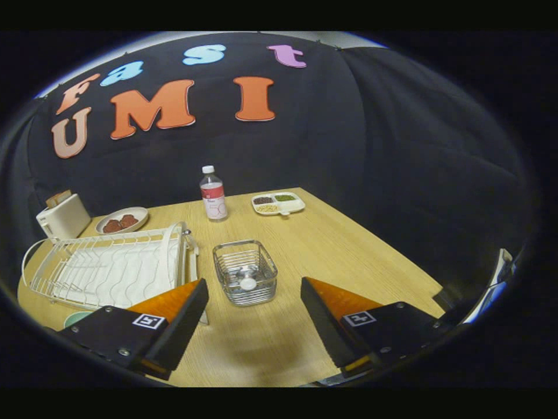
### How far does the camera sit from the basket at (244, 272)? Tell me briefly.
Somewhere near 310 mm.

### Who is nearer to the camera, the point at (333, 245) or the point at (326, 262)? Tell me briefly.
It's the point at (326, 262).

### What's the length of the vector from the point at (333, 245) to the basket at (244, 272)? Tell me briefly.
Best guess: 218 mm.

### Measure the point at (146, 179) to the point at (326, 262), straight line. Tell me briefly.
Close to 704 mm.

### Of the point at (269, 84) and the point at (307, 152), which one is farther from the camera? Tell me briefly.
The point at (307, 152) is more distant.

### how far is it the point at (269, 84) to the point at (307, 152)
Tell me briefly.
It comes to 363 mm.

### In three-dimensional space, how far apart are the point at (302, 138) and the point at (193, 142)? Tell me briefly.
Looks like 431 mm.

